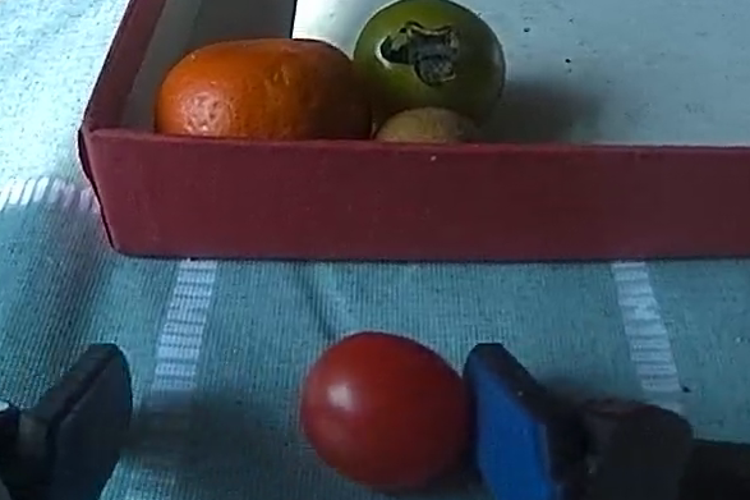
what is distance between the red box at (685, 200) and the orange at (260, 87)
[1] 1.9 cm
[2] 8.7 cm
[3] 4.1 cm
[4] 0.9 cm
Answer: 2
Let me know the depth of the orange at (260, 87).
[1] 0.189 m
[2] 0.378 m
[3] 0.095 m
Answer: 1
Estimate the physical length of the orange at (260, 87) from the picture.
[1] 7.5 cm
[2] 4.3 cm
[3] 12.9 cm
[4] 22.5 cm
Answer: 2
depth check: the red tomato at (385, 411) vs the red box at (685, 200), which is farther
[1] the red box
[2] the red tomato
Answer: 1
